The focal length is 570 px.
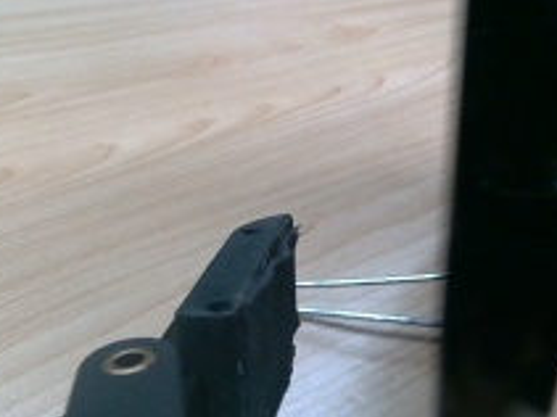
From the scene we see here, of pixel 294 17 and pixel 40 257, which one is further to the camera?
pixel 294 17

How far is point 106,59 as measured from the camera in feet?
1.137

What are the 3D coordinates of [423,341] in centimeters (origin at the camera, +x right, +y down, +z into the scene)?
(5.2, 4.8, 19.9)

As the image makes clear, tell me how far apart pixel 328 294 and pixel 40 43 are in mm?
244

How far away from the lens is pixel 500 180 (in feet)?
0.330

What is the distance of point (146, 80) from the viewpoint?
1.083 feet

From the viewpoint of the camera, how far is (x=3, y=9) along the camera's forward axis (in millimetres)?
387

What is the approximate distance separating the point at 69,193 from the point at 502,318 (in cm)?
20.2

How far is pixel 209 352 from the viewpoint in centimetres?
7.3

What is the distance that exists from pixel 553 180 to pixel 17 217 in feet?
0.678

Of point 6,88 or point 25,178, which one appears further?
point 6,88

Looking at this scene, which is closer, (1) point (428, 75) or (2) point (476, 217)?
(2) point (476, 217)

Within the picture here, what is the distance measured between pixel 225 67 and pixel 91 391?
0.305 m

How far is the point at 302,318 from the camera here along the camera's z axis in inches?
8.11

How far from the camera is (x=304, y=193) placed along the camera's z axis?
26.1cm

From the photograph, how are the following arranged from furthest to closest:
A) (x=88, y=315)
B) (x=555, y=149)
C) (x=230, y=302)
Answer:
1. (x=88, y=315)
2. (x=555, y=149)
3. (x=230, y=302)

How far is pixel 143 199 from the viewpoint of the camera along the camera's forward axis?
0.827 feet

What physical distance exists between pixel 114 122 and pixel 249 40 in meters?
0.124

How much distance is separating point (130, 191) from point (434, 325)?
0.139 meters

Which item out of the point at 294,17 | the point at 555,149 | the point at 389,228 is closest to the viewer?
the point at 555,149

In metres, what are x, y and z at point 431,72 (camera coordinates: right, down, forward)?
(0.100, -0.089, 0.365)

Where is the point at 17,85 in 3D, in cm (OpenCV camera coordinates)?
(-13.1, -6.2, 31.7)

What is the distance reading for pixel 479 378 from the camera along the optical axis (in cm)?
11.4
